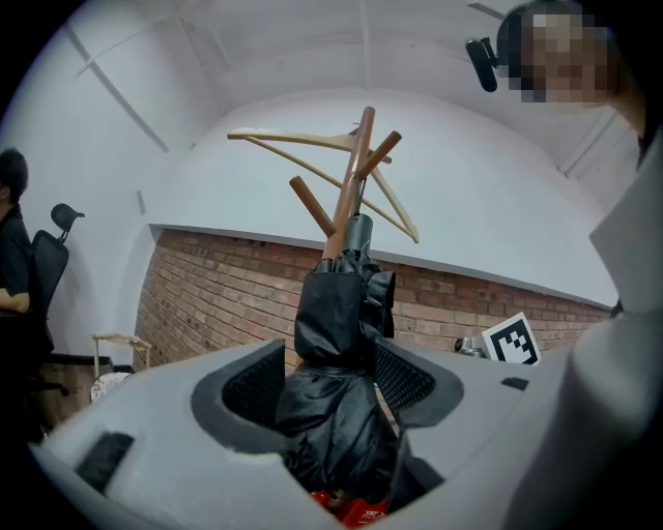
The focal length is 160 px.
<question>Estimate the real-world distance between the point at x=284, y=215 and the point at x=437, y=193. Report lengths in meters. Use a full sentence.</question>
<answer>The straight-line distance between the point at x=284, y=215 and the point at x=437, y=193 is 0.658 m.</answer>
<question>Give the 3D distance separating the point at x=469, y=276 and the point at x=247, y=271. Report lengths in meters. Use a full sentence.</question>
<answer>The point at x=247, y=271 lies at a distance from the point at x=469, y=276 of about 1.051 m.</answer>
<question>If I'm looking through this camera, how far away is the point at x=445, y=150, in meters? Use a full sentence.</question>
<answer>Looking through the camera, the point at x=445, y=150 is about 0.634 m away.</answer>
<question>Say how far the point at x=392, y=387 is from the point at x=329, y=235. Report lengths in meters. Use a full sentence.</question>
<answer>The actual distance between the point at x=392, y=387 and the point at x=329, y=235 is close to 0.176 m.</answer>
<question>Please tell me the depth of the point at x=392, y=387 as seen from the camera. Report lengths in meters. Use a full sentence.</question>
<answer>In camera coordinates, the point at x=392, y=387 has a depth of 0.069 m.</answer>
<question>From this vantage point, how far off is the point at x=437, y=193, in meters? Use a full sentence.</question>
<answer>Seen from the camera, the point at x=437, y=193 lies at a depth of 0.560 m.</answer>
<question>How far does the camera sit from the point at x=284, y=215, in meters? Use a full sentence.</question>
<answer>The estimated depth of the point at x=284, y=215 from the camera is 0.610 m.</answer>
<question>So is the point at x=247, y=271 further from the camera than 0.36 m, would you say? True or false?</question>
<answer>True.</answer>
